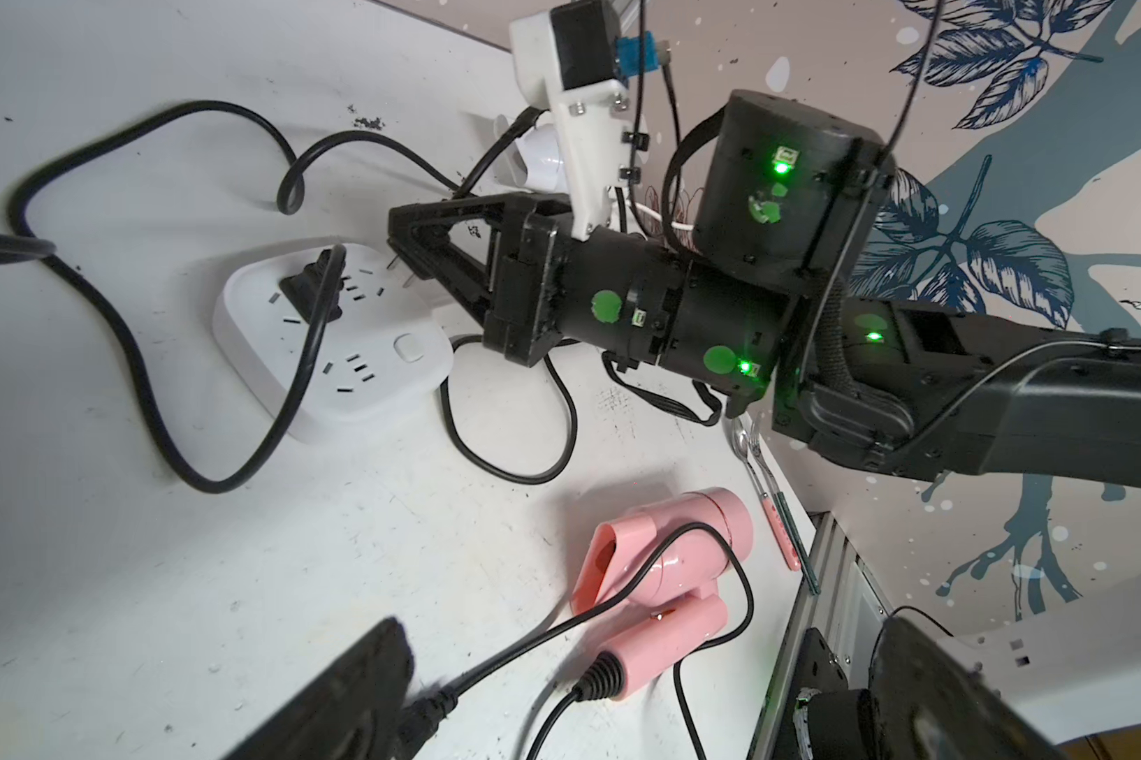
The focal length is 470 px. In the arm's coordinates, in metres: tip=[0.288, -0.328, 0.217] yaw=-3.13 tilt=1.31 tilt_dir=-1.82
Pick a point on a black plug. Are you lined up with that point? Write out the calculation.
Black plug: pixel (300, 287)
Where the gripper would land if lowered vertically: (311, 740)
Error right in the picture ~ -0.092 m
Error up in the picture ~ 0.167 m
Picture right, in the arm's axes = (cos(yaw), sin(yaw)) = (cos(-3.13), sin(-3.13)) = (-1.000, -0.012)
Picture up, in the arm's axes = (-sin(yaw), cos(yaw)) = (0.012, -1.000)
Move = error right * picture right + error up * picture up = -0.092 * (-1.000, -0.012) + 0.167 * (0.012, -1.000) = (0.094, -0.166) m
Target = tip + move = (0.288, -0.328) + (0.094, -0.166) = (0.382, -0.494) m
Length of the move = sqrt(0.094**2 + (-0.166)**2) = 0.191 m
Lined up (within 0.02 m)? 0.191 >= 0.02, so no
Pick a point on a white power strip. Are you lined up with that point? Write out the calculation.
White power strip: pixel (384, 360)
Where the gripper would land if lowered vertically: (311, 740)
Error right in the picture ~ -0.041 m (measured in the arm's xy plane; from this camera angle, the point appears right of the landing spot)
Error up in the picture ~ 0.159 m
Picture right, in the arm's axes = (cos(yaw), sin(yaw)) = (cos(-3.13), sin(-3.13)) = (-1.000, -0.012)
Picture up, in the arm's axes = (-sin(yaw), cos(yaw)) = (0.012, -1.000)
Move = error right * picture right + error up * picture up = -0.041 * (-1.000, -0.012) + 0.159 * (0.012, -1.000) = (0.043, -0.159) m
Target = tip + move = (0.288, -0.328) + (0.043, -0.159) = (0.331, -0.487) m
Length of the move = sqrt(0.043**2 + (-0.159)**2) = 0.165 m
Lined up (within 0.02 m)? 0.165 >= 0.02, so no
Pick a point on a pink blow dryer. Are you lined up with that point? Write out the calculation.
Pink blow dryer: pixel (677, 589)
Where the gripper would land if lowered vertically: (311, 740)
Error right in the picture ~ 0.189 m
Error up in the picture ~ 0.093 m
Picture right, in the arm's axes = (cos(yaw), sin(yaw)) = (cos(-3.13), sin(-3.13)) = (-1.000, -0.012)
Picture up, in the arm's axes = (-sin(yaw), cos(yaw)) = (0.012, -1.000)
Move = error right * picture right + error up * picture up = 0.189 * (-1.000, -0.012) + 0.093 * (0.012, -1.000) = (-0.188, -0.095) m
Target = tip + move = (0.288, -0.328) + (-0.188, -0.095) = (0.100, -0.423) m
Length of the move = sqrt((-0.188)**2 + (-0.095)**2) = 0.211 m
Lined up (within 0.02 m)? 0.211 >= 0.02, so no
